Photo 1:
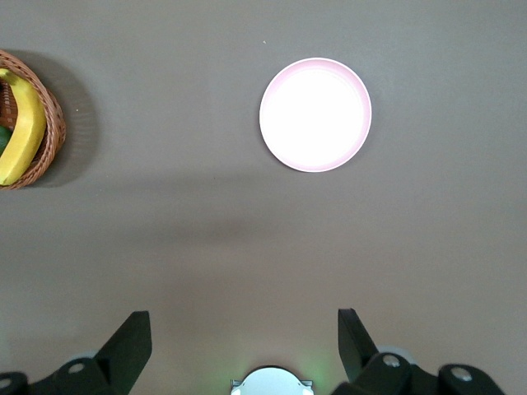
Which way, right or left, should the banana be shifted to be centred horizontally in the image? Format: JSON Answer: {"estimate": "right"}
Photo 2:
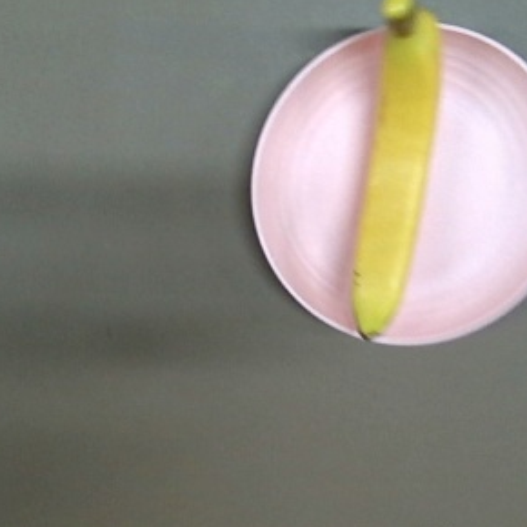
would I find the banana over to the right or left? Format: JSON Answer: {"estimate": "right"}
